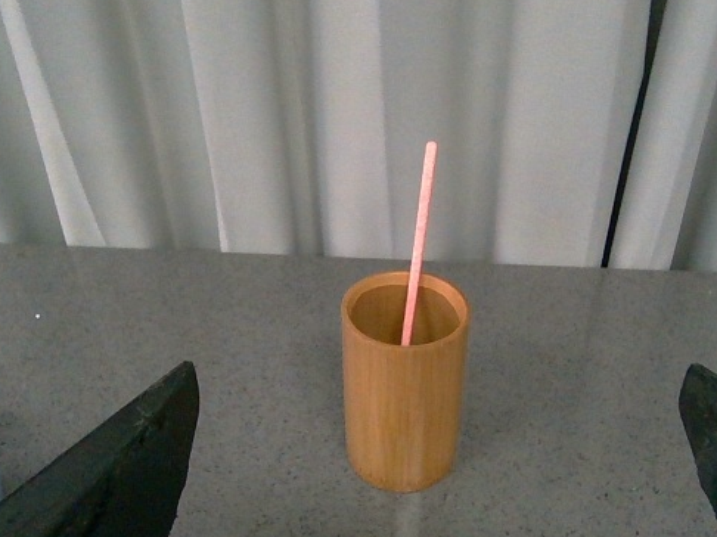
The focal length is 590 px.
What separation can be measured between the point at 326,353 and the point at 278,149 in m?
0.234

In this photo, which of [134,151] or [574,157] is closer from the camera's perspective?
[574,157]

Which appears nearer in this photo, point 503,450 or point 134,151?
point 503,450

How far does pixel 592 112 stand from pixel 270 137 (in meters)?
0.326

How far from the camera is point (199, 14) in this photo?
536 millimetres

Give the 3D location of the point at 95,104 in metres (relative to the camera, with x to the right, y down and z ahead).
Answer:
(-0.273, -0.171, 0.612)

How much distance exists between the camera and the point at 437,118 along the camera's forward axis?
0.592 meters

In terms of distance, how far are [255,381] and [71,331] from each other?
0.676 feet

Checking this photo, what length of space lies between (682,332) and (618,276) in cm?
10.2

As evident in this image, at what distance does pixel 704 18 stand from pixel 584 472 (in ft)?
1.313

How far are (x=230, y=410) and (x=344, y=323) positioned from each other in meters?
0.172

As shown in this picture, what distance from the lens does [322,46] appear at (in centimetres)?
56.1

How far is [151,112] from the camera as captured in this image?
2.190 ft

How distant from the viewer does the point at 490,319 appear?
574 millimetres

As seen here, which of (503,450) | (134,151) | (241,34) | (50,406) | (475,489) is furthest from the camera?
(134,151)

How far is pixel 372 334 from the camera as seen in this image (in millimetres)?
408

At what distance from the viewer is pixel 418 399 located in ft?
1.173

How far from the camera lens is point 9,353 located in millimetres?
555

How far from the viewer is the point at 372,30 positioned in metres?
0.525

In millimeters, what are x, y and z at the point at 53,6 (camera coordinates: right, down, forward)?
(-286, -246, 549)

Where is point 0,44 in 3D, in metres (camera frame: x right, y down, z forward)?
(-0.377, -0.236, 0.620)

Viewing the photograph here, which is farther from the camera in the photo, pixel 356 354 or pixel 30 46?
pixel 30 46

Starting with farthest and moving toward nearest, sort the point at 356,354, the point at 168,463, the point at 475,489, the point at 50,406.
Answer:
1. the point at 50,406
2. the point at 475,489
3. the point at 356,354
4. the point at 168,463
